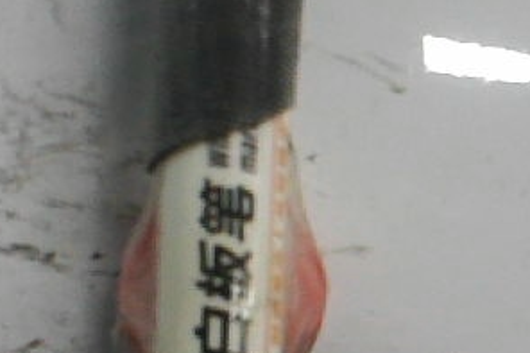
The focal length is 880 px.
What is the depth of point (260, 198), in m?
0.102
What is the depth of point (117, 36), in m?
0.121
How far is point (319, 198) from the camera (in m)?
0.131
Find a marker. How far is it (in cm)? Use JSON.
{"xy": [221, 280], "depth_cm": 10.1}
